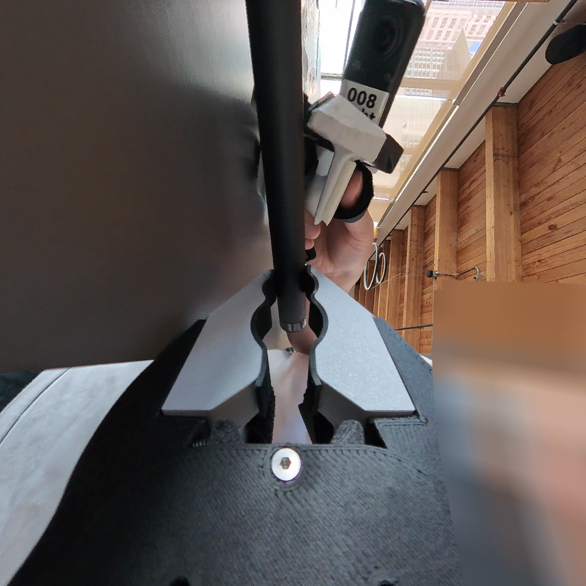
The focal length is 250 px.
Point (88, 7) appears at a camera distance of 4cm.
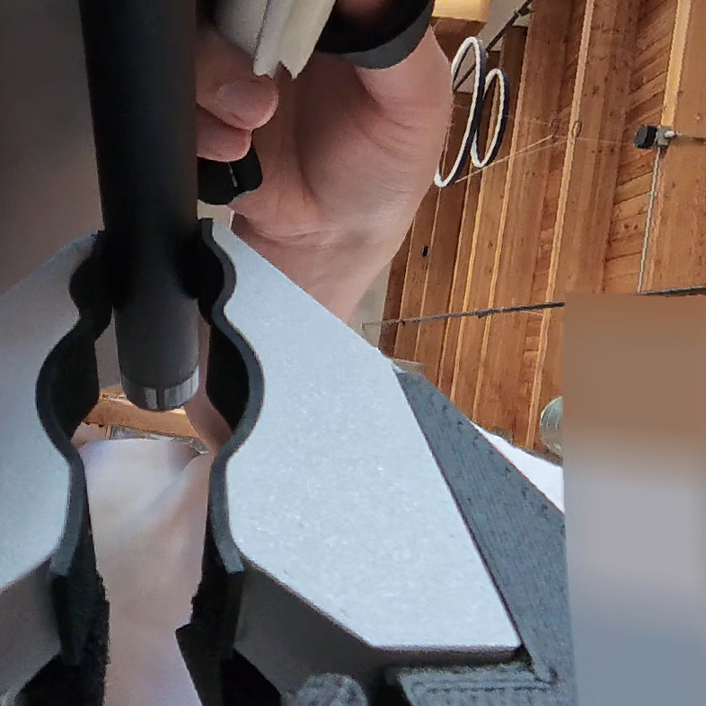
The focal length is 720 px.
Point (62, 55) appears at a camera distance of 14cm.
